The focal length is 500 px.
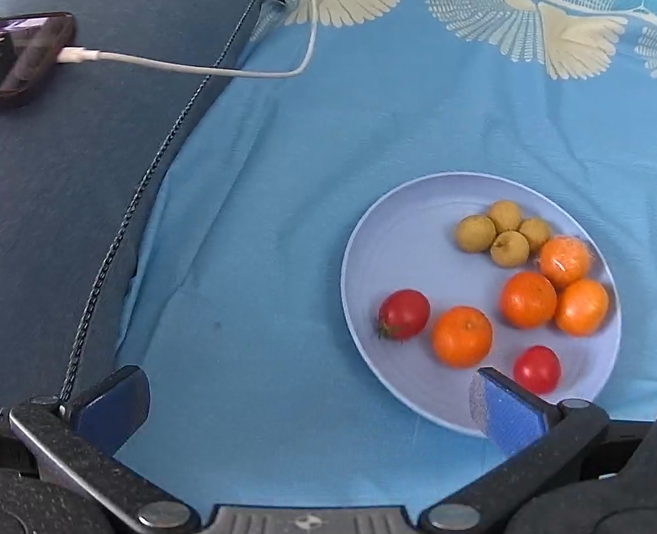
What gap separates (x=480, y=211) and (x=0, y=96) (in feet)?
1.037

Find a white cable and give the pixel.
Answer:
[247,74]

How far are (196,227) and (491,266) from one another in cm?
21.0

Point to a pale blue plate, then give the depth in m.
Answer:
(373, 241), 0.324 m

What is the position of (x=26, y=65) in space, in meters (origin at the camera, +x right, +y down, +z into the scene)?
(-0.157, -0.105, 0.205)

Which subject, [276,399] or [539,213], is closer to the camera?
[276,399]

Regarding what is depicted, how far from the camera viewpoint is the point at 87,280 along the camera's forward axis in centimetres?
26.5

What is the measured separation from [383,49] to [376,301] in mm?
288

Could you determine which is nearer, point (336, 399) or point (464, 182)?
point (336, 399)

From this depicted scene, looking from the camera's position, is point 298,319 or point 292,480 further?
point 298,319

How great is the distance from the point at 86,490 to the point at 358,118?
1.254ft

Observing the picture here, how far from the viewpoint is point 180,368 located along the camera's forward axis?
289 millimetres

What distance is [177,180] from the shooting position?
1.183 feet

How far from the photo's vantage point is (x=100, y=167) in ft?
0.871

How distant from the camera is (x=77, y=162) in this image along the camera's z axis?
0.244m

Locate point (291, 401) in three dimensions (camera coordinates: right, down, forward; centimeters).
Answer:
(-2.1, 7.9, 28.1)

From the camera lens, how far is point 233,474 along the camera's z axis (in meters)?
0.257

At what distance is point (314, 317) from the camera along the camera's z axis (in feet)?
1.015

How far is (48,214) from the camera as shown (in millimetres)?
226
